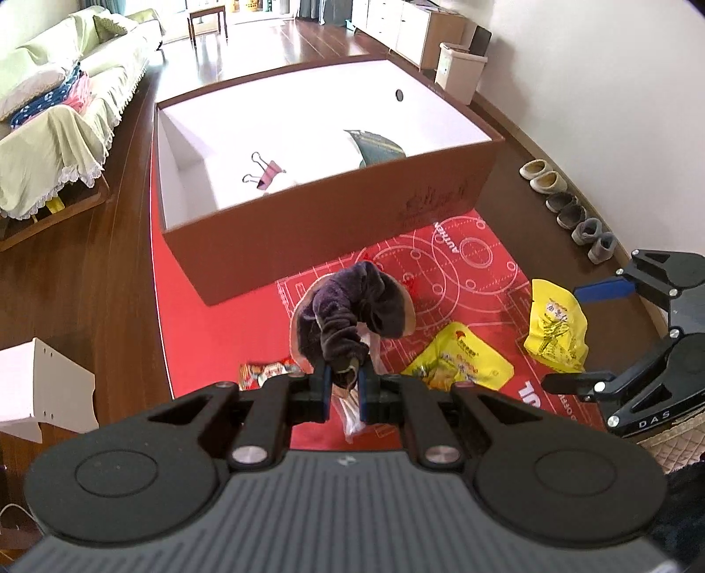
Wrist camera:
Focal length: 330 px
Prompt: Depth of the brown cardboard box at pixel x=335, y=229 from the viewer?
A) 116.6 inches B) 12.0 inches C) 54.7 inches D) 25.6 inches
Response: B

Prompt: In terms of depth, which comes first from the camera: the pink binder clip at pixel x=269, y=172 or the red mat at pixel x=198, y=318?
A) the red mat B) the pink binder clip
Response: A

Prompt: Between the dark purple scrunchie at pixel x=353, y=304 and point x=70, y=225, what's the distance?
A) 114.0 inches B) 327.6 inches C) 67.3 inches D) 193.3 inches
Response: C

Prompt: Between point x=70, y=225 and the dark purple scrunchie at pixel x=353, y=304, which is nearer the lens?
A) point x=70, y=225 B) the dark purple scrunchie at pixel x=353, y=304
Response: B

